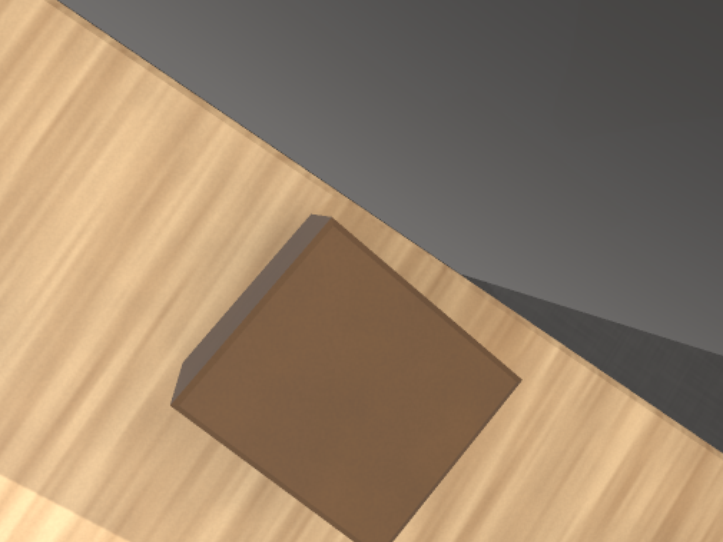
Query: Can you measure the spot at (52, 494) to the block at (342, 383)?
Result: 0.10 m.
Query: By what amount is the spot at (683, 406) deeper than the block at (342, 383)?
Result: 0.73 m.
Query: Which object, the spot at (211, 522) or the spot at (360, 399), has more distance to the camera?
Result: The spot at (211, 522).
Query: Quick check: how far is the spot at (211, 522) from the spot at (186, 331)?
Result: 0.05 m.
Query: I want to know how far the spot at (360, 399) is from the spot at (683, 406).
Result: 0.82 m.
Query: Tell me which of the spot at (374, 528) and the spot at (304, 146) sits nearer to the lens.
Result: The spot at (374, 528).
